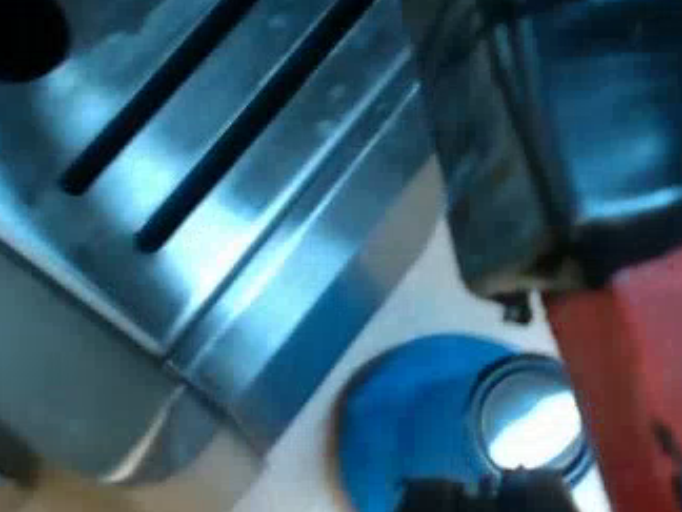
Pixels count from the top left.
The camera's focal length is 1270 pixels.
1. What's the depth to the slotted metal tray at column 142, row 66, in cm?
22.3 cm
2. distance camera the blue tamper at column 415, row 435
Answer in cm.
23.2 cm
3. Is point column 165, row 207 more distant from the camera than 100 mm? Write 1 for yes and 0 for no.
1
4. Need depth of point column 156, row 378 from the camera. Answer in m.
0.212 m
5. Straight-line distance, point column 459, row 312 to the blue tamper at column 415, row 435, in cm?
5.2 cm
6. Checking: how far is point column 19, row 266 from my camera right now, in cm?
21.3 cm
